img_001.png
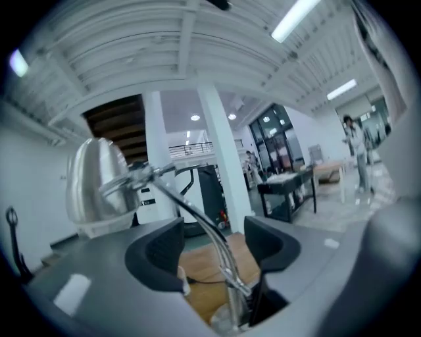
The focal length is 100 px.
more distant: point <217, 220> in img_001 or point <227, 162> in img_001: point <217, 220> in img_001
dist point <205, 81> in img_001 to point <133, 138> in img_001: 1.8 m
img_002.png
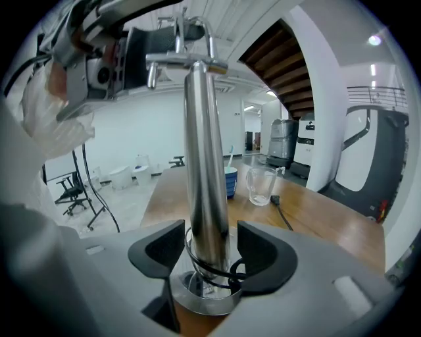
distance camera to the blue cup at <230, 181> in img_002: 0.3 m
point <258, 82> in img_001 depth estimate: 1.7 m
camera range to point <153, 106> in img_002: 2.2 m
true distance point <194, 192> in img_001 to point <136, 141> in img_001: 1.7 m
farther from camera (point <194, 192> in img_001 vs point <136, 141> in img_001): point <136, 141> in img_001
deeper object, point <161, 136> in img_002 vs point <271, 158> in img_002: point <161, 136> in img_002
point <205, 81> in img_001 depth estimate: 1.2 m
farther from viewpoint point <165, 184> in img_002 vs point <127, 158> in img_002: point <127, 158> in img_002
